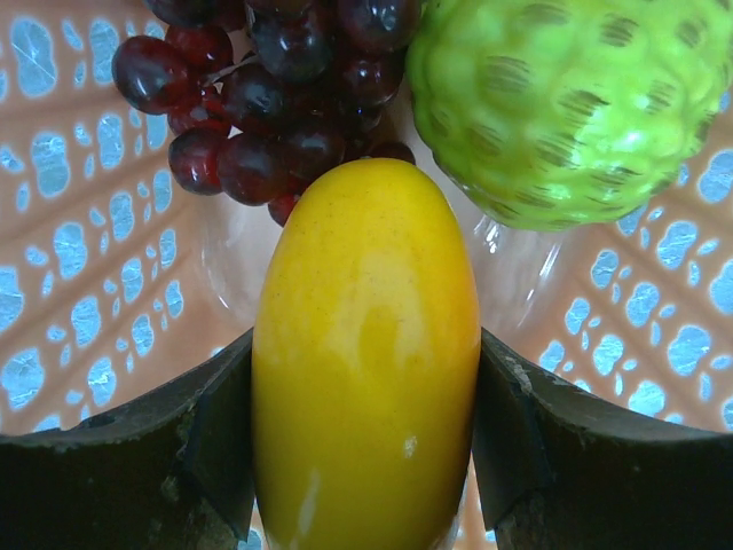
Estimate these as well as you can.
the point at (696, 163) vs the dark grapes at (262, 103), which is further away
Tell me briefly.

The point at (696, 163) is the more distant one.

How much farther into the scene does the point at (135, 387) lie than the bumpy green fruit at (574, 103)? Tell me briefly.

That's about 62 mm.

Straight-line distance, the yellow mango at (367, 344) to the dark grapes at (262, 103)? Tell me briefly.

Estimated: 63 mm.

How far back from the lens is the yellow mango at (367, 344)? Tell me briefly.

Maybe 87 mm.

Can you tell how far the point at (574, 312) is from the camera? Tell me briefly.

It's 178 mm away.

Between the point at (696, 163) and the point at (574, 312), what's the distance? Tell me briefly.

roughly 70 mm

Give the depth of the point at (214, 246) relative to the camera. Tell me briefly.

About 182 mm.

The point at (560, 371) is how far from the camera? Tell me briefly.

I'd estimate 176 mm.

